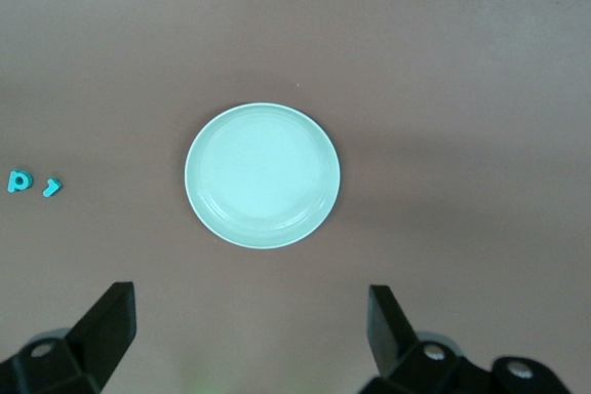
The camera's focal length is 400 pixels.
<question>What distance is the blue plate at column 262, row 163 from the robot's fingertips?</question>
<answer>14.4 in.</answer>
